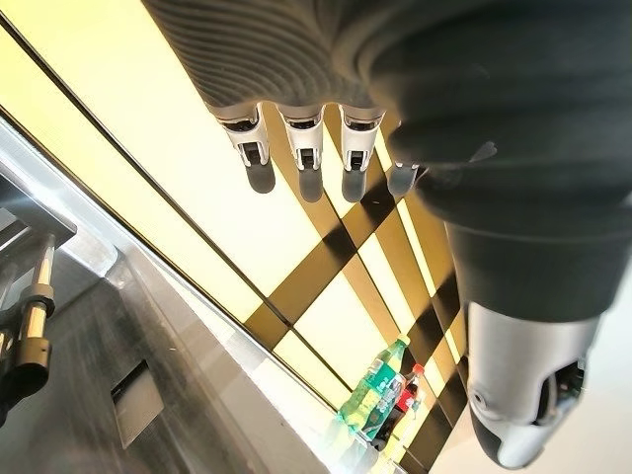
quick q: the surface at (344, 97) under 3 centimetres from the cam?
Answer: Nope
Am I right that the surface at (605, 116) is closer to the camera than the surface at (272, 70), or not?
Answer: Yep
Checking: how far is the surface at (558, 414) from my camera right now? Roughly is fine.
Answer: 8 centimetres
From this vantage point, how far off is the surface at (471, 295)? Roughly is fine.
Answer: 7 centimetres
